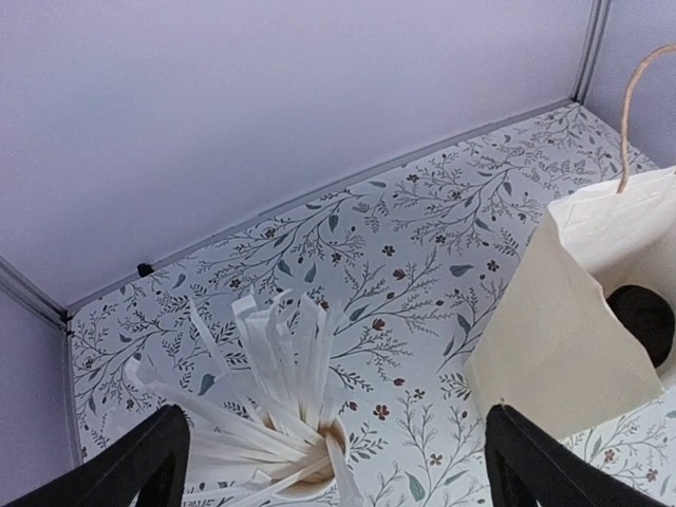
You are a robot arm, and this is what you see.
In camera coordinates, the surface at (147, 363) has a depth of 42.0 centimeters.
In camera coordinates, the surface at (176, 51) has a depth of 33.5 centimeters.
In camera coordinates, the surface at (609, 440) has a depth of 28.5 centimeters.
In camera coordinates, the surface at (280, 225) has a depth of 53.1 centimeters.
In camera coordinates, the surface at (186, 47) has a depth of 33.6 centimeters.
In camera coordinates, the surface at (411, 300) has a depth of 43.3 centimeters.
